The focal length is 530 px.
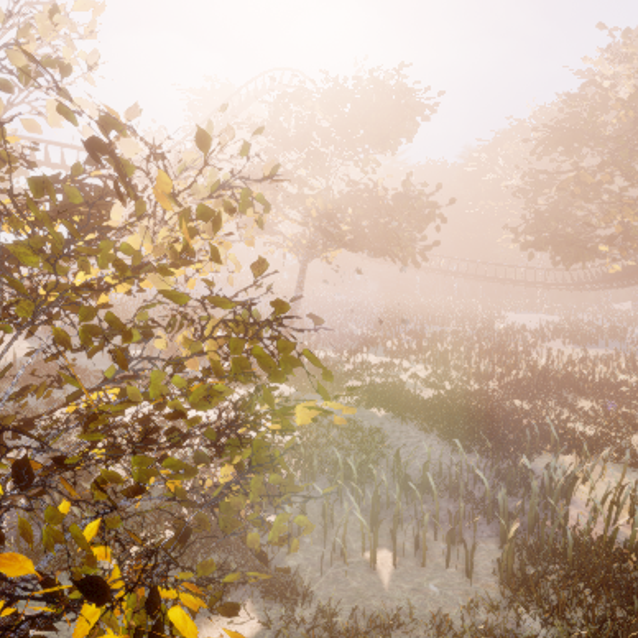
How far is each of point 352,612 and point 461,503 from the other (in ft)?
12.1

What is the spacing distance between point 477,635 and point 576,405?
18628 millimetres

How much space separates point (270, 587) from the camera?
9.04 meters

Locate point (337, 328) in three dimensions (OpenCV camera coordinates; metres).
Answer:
(1.30, 0.32, 35.84)

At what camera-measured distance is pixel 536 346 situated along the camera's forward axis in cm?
3569

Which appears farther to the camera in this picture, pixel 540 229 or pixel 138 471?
pixel 540 229

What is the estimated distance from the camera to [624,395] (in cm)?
2619

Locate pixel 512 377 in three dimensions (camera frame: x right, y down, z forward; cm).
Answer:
(1042, 289, 2899)

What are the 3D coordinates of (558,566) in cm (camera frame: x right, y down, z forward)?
(433, 434, 1024)

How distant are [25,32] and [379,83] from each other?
22.8 metres

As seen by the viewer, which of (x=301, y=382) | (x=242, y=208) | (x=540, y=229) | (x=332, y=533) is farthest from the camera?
(x=540, y=229)

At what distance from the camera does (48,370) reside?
69.3ft

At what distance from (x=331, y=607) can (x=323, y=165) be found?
857 inches

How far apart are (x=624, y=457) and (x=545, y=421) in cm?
348

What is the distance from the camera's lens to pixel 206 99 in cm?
6620

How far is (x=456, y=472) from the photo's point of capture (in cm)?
1375

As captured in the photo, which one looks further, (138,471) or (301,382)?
(301,382)

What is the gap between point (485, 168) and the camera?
224 ft

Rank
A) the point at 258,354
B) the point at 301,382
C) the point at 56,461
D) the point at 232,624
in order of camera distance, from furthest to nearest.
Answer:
the point at 301,382 → the point at 232,624 → the point at 258,354 → the point at 56,461

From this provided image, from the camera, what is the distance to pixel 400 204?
953 inches

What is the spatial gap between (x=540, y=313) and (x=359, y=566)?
5855cm

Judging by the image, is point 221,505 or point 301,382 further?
point 301,382

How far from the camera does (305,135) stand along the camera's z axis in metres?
23.7
